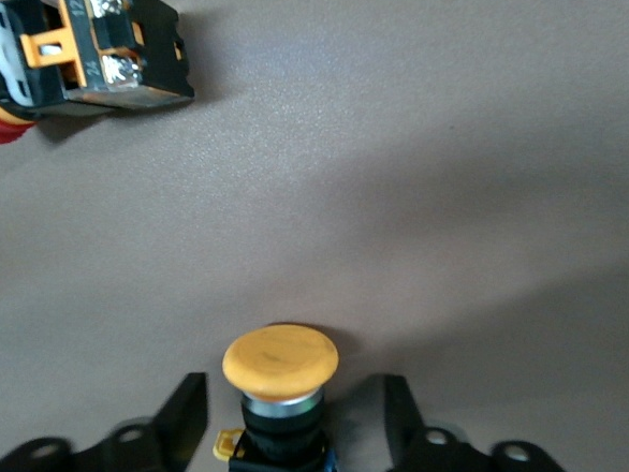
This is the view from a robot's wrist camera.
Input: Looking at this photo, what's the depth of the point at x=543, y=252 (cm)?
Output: 13.4 centimetres.
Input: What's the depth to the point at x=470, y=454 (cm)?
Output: 10.9 centimetres.
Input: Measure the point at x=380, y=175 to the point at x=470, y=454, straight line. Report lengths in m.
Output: 0.087 metres.
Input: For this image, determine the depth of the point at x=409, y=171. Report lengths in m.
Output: 0.137 metres.
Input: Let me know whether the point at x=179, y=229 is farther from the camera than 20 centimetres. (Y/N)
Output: N.
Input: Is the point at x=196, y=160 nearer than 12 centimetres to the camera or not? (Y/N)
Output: N.
